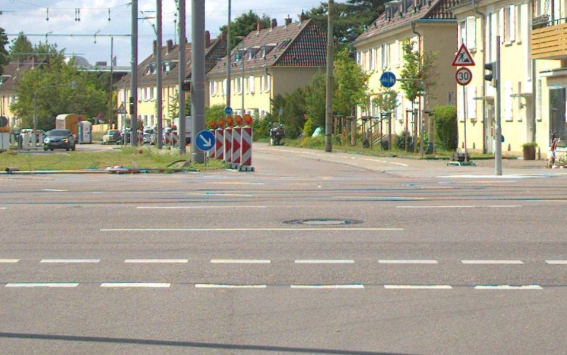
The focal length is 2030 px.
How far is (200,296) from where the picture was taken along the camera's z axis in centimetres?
1462

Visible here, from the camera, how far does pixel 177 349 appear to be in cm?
1192

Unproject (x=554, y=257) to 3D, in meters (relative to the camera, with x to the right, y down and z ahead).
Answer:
(2.36, 0.70, 17.67)

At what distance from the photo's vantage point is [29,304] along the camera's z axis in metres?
14.1

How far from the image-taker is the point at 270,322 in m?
13.2

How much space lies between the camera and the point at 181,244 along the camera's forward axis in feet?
60.7

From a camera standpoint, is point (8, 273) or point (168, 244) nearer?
point (8, 273)

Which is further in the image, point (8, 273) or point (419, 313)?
point (8, 273)

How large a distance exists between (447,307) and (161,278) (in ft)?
8.77

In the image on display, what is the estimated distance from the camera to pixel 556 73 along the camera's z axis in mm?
72349

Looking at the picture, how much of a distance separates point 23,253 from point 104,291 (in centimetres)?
303

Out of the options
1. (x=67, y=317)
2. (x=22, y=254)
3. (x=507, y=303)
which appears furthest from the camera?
(x=22, y=254)

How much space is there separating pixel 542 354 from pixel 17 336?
3.19 m

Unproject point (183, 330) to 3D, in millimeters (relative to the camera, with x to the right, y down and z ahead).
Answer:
(-630, 959, 12893)

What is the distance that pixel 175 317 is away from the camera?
13441 millimetres

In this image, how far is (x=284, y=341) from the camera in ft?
40.3

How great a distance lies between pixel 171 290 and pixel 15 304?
1325 millimetres

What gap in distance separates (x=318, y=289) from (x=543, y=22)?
198ft

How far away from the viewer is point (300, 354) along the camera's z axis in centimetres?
1175

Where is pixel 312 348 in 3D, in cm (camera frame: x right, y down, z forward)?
(17, 100, 1208)

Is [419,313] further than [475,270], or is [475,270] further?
[475,270]

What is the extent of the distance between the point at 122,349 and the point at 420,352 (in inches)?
69.0

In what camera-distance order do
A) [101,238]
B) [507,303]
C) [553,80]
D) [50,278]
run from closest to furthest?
[507,303] → [50,278] → [101,238] → [553,80]
